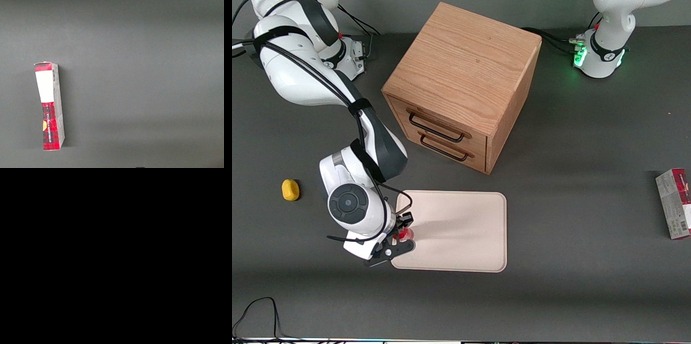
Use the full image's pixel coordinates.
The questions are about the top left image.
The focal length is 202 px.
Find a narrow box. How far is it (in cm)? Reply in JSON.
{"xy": [50, 105], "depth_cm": 47.0}
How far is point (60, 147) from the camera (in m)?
0.528
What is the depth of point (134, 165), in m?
0.579
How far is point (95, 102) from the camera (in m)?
0.542
